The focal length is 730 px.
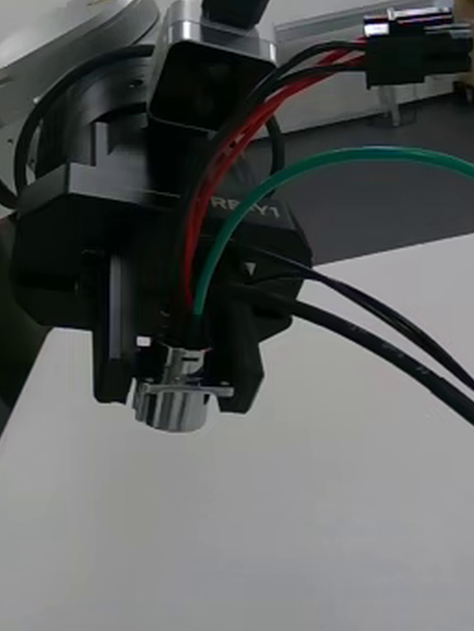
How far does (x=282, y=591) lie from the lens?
0.571 meters

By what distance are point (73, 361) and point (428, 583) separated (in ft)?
1.992

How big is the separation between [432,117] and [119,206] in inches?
200.10

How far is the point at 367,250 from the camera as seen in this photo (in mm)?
3157

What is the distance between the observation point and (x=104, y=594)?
609mm

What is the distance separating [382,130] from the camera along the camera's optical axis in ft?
15.780

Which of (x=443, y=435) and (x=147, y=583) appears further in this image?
(x=443, y=435)

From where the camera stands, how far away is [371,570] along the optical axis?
0.569m

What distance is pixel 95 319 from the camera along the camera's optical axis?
11.13 inches

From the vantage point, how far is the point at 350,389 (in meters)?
0.793

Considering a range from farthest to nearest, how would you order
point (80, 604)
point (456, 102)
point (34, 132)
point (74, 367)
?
point (456, 102)
point (74, 367)
point (80, 604)
point (34, 132)

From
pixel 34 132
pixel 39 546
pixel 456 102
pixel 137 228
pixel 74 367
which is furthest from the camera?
pixel 456 102

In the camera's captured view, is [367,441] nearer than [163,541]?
No

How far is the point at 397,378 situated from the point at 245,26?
23.45 inches

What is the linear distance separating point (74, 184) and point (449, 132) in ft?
15.219

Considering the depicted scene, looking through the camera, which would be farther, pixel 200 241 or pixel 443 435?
pixel 443 435

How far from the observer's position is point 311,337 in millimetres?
916

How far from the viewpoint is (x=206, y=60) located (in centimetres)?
24.5

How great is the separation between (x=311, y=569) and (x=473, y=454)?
184 millimetres

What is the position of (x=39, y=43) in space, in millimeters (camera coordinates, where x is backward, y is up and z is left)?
(-377, 144, 105)

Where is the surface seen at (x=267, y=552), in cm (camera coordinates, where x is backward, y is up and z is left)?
(-60.9, -19.1, -2.5)

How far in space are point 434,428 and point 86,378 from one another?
0.460m

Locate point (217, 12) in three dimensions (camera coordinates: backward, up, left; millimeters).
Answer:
(-241, 104, 7)
